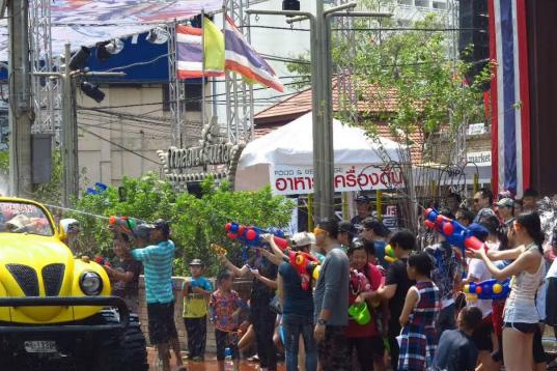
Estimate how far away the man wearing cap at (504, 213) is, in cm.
1321.9
